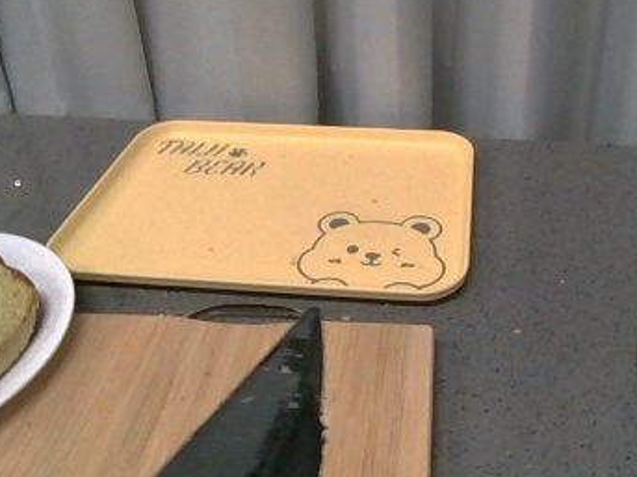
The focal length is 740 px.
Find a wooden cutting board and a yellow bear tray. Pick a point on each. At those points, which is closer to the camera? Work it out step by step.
Wooden cutting board: pixel (130, 385), depth ≈ 42.2 cm
Yellow bear tray: pixel (286, 208), depth ≈ 60.6 cm
Comparison: 42.2 < 60.6
Closer to the camera: wooden cutting board
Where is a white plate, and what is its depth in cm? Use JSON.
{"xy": [26, 255], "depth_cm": 49.7}
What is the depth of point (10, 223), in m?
0.59
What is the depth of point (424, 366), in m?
0.42
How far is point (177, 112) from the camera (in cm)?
73.5
